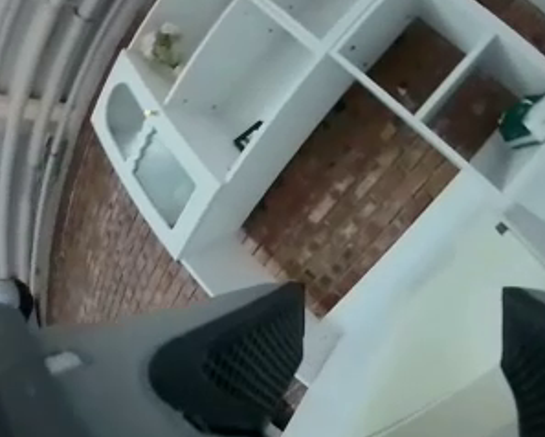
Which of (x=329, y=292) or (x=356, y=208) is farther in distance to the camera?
(x=329, y=292)

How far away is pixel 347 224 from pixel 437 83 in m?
0.56

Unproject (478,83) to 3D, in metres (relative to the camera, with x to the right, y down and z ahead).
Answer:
(0.596, -0.395, 0.607)

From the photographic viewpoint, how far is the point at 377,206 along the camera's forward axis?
86.7 cm

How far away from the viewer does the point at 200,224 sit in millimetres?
832

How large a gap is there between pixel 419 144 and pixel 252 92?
59.7 cm

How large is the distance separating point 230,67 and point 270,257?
2.259 feet

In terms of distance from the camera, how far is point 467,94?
634mm

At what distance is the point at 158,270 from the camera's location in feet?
5.05

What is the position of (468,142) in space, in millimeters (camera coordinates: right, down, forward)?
(573, -211, 666)

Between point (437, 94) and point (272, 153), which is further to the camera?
point (272, 153)

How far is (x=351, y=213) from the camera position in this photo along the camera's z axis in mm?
918

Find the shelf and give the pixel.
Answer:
(287, 28)

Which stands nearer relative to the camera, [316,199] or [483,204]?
[483,204]

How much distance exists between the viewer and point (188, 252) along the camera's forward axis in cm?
91.0

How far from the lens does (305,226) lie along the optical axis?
40.00 inches

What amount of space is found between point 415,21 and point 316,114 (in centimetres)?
45.9

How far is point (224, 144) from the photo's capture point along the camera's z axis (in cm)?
91.7
